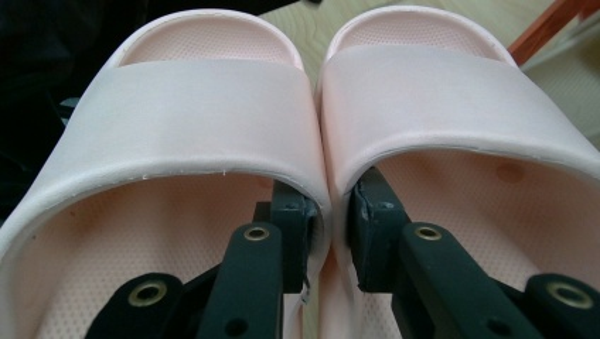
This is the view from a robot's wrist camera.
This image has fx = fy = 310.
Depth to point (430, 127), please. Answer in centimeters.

around 8.4 cm

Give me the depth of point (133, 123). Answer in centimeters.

around 8.6 cm

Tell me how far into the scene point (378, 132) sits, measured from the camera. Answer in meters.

around 0.089 m

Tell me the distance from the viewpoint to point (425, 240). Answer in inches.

around 2.7 in

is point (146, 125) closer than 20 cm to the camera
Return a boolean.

true

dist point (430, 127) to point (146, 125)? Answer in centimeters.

around 7.9 cm

